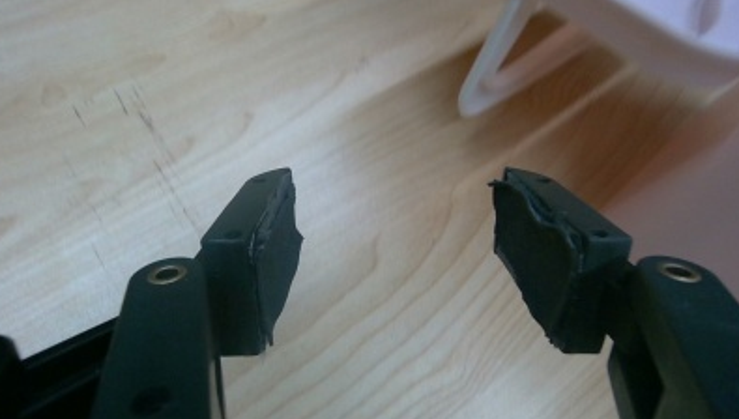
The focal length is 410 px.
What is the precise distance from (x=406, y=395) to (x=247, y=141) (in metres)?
0.146

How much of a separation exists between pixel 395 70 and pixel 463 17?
79 mm

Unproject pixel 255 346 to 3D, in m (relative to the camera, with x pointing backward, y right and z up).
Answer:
(-0.083, -0.023, -0.028)

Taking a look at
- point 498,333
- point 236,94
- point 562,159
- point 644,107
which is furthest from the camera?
point 644,107

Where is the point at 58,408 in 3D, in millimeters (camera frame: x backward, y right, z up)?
(-62, -48, -31)

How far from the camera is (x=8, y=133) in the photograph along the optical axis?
0.627 ft

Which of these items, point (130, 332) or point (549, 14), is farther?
point (549, 14)

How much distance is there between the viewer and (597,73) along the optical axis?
288mm

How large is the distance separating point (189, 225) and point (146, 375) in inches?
5.79

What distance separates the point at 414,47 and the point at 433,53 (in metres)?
0.013

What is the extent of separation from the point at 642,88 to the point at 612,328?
11.17 inches

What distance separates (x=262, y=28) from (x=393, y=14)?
0.090 metres

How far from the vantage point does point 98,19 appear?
0.752 feet

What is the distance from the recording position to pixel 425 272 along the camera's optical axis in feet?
0.657

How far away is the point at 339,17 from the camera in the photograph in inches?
10.44

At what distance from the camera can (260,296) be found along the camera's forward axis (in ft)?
0.266

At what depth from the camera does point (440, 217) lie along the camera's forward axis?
8.46 inches

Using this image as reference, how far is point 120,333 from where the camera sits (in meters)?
0.060

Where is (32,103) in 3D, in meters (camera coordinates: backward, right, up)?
(-0.200, -0.168, 0.053)

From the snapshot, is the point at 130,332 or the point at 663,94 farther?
the point at 663,94

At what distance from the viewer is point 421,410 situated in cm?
17.4

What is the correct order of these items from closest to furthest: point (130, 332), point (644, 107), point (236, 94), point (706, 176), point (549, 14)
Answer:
point (130, 332)
point (706, 176)
point (236, 94)
point (644, 107)
point (549, 14)
